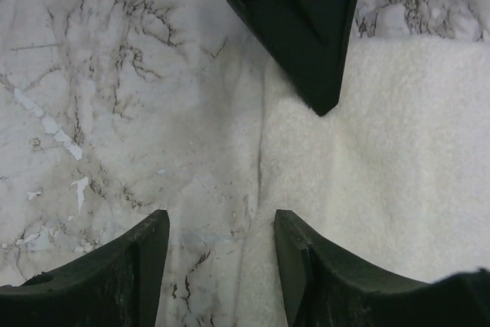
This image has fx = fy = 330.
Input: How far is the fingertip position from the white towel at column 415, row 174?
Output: The white towel at column 415, row 174 sits 0.103 m from the gripper's fingertips.
